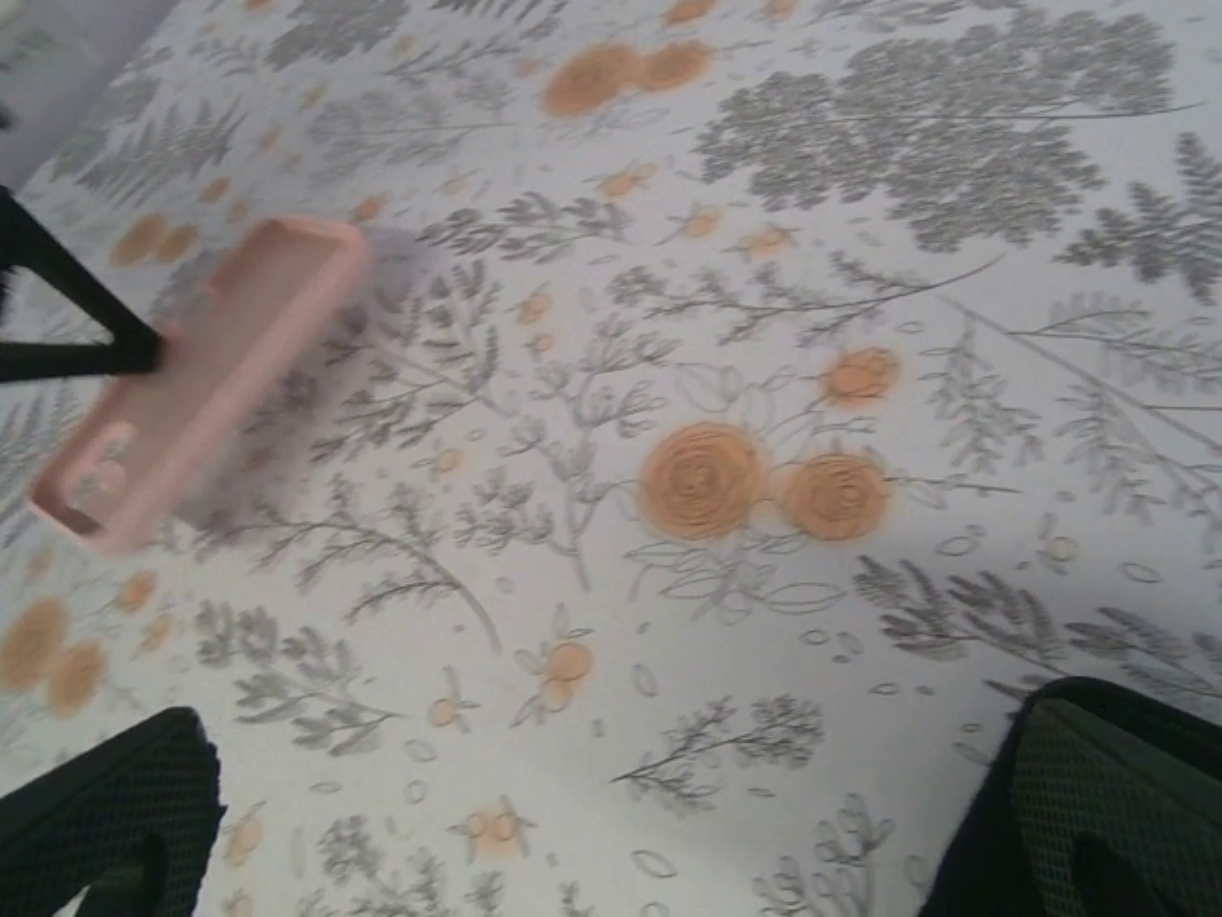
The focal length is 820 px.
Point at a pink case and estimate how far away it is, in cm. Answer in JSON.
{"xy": [161, 421], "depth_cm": 30.6}
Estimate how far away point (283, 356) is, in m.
0.30
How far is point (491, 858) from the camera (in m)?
0.21
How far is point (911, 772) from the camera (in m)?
0.19
